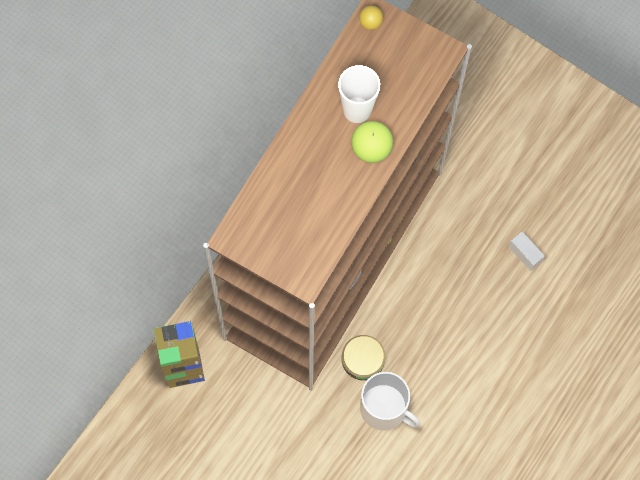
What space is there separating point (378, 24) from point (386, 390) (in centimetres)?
81.3

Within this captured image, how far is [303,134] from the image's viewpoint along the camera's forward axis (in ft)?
8.700

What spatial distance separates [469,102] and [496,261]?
34.4cm

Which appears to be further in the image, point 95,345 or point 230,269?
point 95,345

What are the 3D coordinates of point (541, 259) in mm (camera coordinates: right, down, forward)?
(437, 39, 3218)

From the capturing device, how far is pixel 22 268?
13.272 feet

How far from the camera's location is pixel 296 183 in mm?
2627

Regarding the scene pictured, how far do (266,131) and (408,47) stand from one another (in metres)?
1.486

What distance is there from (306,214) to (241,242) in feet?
0.373

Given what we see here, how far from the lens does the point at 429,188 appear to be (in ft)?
10.785

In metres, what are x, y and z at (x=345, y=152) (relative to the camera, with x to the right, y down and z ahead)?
(0.041, -0.142, 2.643)

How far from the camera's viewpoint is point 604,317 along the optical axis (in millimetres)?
3222

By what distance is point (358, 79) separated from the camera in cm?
260.9

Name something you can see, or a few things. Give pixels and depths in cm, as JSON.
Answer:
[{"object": "mug", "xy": [386, 402], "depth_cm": 316.5}, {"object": "ball", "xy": [371, 17], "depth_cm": 267.2}]

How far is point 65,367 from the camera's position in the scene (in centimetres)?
397.3

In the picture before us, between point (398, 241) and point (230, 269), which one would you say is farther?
point (398, 241)

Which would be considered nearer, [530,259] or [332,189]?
[332,189]

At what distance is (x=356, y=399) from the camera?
10.401 feet
